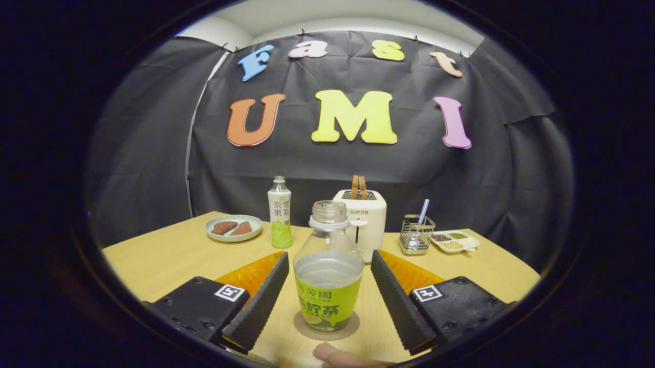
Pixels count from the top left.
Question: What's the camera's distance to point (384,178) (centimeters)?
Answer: 59.0

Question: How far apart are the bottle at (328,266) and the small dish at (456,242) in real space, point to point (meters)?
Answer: 0.484

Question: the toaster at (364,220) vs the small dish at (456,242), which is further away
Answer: small dish

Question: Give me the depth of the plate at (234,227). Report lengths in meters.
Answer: 0.482

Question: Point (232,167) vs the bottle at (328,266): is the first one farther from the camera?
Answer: yep

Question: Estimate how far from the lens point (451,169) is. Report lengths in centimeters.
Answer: 54.7

